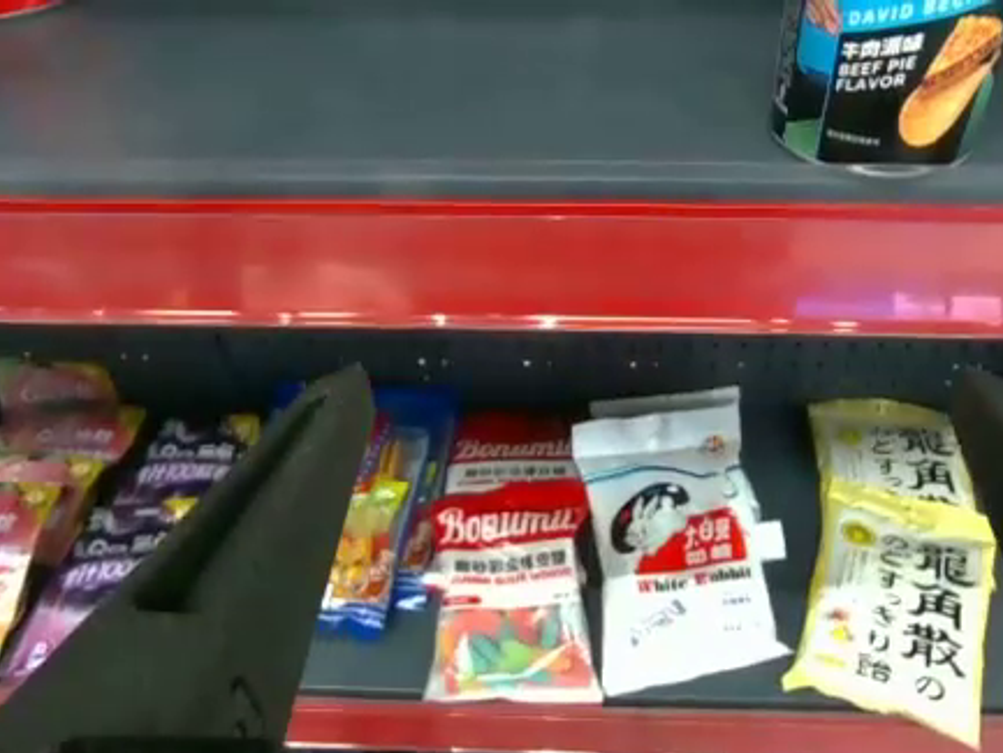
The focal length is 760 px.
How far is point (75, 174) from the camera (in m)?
0.243
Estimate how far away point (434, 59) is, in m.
0.301
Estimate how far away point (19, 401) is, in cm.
73.3
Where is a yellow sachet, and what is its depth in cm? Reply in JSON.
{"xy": [906, 578], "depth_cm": 57.7}
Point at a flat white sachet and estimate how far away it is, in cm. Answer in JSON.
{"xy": [670, 568], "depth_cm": 57.0}
